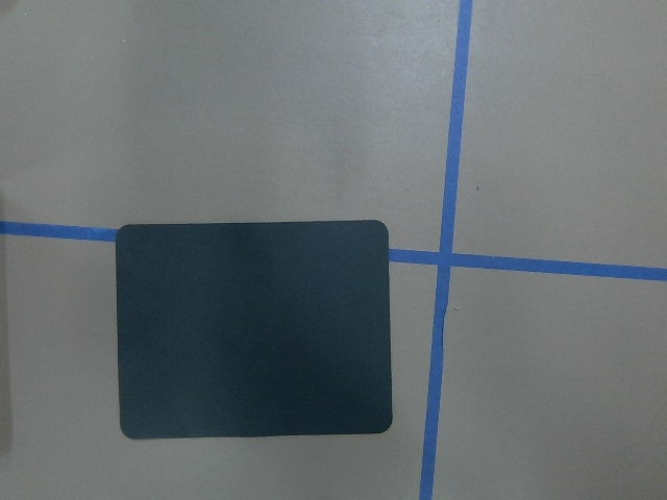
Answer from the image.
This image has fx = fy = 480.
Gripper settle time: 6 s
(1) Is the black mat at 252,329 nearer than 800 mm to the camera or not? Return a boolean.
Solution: true
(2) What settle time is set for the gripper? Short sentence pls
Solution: The gripper settle time is 6 s.
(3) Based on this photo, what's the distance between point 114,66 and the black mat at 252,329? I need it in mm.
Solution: Around 228 mm, point to point.
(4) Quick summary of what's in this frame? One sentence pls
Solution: A dark rectangular mat with rounded corners lies on a plain greyish surface marked with crossing blue lines.
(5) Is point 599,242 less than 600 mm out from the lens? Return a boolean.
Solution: true
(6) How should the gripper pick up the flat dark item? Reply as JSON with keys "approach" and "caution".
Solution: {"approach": "pinch it at an edge or corner and lift slowly", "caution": "it looks thin and may bend, so avoid pressing hard into the surface"}
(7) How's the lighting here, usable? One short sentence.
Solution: It's a bit dim and muted, but everything is clear enough to make out.
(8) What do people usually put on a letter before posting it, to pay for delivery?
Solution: A postage stamp
